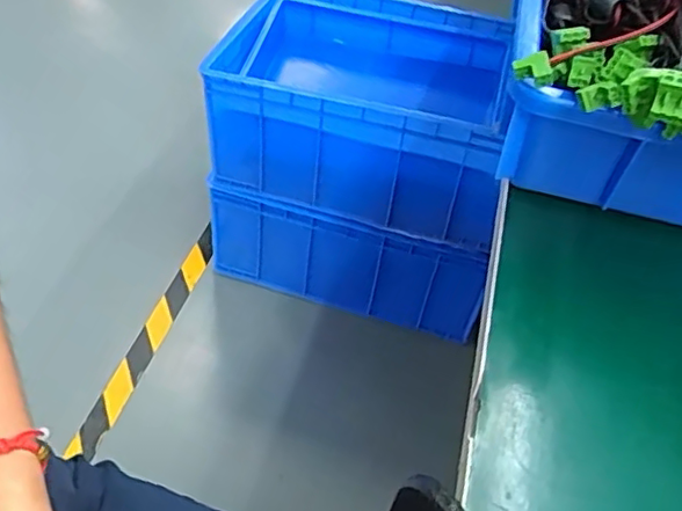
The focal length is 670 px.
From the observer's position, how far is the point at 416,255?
3.654 feet

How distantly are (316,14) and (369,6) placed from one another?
9.7cm

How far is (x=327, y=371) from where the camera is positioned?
1195 millimetres

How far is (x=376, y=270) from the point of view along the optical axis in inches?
46.07

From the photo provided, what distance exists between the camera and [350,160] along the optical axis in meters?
1.043

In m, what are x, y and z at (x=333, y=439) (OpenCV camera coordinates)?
(-0.013, 0.303, 1.122)

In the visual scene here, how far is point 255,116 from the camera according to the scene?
39.98 inches

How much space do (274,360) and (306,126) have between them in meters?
0.441

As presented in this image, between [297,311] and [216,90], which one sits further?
[297,311]

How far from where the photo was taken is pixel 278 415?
1.159 metres

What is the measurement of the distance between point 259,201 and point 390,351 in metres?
0.353

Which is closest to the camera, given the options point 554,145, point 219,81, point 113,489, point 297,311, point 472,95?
point 554,145

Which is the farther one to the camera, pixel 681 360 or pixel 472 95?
pixel 472 95

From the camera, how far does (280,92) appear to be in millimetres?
968

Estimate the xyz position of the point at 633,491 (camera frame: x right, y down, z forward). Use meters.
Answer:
(0.209, 0.168, 0.497)

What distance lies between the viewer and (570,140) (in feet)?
1.224

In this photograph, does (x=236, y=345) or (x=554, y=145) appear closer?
(x=554, y=145)

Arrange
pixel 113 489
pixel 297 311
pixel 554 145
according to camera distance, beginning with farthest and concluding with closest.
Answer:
pixel 297 311 > pixel 113 489 > pixel 554 145

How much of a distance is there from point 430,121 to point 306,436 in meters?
0.555

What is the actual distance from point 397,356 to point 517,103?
0.878m

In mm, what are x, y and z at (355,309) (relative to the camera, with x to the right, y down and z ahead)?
(26, 101, 1255)

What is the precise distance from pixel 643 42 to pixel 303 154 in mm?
744

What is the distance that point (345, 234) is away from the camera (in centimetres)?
113.0
